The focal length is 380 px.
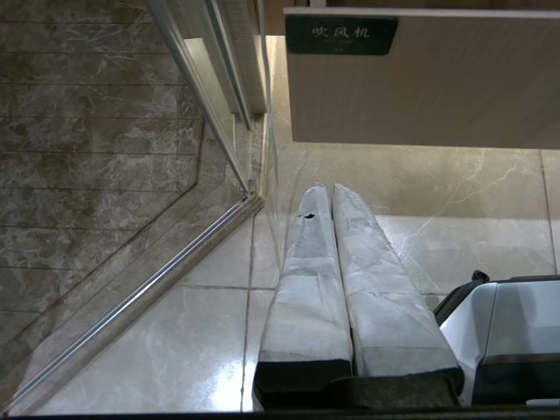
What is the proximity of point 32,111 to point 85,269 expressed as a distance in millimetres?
386

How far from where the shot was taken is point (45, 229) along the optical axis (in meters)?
0.75

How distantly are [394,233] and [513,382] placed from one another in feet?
1.13

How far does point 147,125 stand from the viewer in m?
0.81

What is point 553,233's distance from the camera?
713 mm

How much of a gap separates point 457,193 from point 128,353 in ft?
2.32

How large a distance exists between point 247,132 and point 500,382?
23.32 inches

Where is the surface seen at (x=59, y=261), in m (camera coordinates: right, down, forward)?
(-0.422, 0.100, 0.731)

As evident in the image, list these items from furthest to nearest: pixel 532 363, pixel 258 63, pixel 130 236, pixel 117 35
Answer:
pixel 117 35 → pixel 130 236 → pixel 258 63 → pixel 532 363

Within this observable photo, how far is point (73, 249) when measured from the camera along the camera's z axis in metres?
0.74

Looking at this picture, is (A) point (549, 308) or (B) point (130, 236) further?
(B) point (130, 236)

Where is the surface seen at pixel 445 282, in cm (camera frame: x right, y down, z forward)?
(31.8, 14.0, 70.3)

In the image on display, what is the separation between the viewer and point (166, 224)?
0.74 metres

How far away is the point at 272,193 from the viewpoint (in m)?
0.77

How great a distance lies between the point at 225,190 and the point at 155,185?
0.475 ft

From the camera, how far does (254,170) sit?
29.82 inches

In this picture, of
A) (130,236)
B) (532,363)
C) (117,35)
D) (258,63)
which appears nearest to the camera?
(532,363)

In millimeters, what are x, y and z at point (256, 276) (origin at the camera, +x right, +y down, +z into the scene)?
(-46, 130, 728)

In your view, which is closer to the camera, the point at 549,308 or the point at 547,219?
the point at 549,308

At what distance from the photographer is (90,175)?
78.0cm

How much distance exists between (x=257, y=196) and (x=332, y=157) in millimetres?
182

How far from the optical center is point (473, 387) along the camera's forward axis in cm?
42.1

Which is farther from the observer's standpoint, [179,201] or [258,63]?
[179,201]
